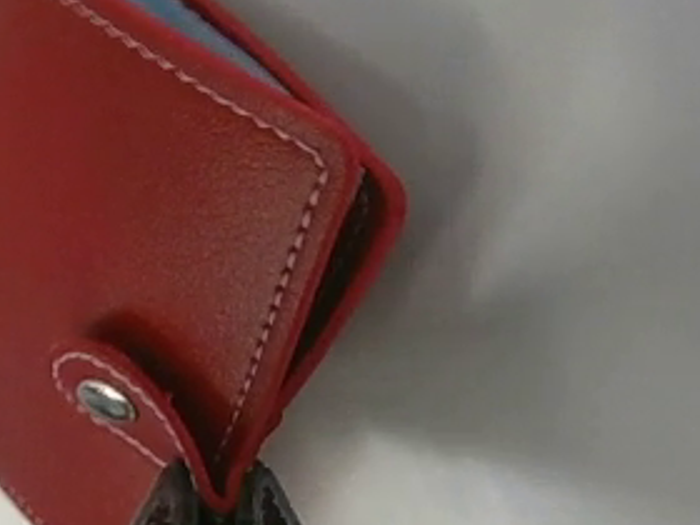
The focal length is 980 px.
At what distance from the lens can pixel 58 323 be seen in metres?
0.150

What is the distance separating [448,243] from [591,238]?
0.020m

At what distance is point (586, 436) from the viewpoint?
0.134 metres

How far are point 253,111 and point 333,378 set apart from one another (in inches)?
2.08

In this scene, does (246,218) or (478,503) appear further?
(478,503)

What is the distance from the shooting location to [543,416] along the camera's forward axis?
137 mm

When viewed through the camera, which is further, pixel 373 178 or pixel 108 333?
pixel 108 333

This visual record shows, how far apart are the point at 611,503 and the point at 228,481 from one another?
52 mm

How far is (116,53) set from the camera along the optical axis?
12.7 cm

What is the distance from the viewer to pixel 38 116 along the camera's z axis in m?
0.140

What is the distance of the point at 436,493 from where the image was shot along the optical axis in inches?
5.90

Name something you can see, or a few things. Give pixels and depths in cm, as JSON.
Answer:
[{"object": "shiny round metal snap", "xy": [106, 401], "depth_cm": 14.3}]

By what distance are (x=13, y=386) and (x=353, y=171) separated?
0.086 metres

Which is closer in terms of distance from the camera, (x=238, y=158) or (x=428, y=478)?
(x=238, y=158)

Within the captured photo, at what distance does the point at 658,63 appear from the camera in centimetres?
11.7

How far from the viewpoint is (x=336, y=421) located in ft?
0.514

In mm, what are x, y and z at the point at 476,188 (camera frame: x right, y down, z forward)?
(16, -10, 133)

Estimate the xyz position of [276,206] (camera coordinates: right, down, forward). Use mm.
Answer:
(-9, -7, 118)
